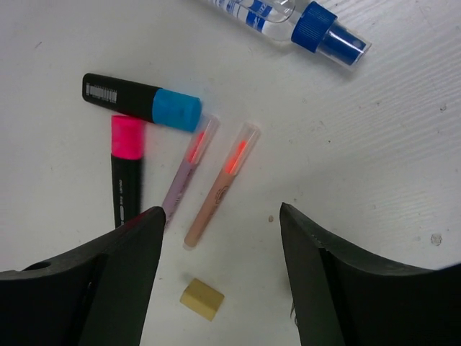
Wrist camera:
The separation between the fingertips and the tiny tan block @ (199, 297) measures 4.9 in.
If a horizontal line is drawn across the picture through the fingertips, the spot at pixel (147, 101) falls above it.
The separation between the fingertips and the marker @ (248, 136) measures 2.8 in.
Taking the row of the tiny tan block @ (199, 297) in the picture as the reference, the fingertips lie above it.
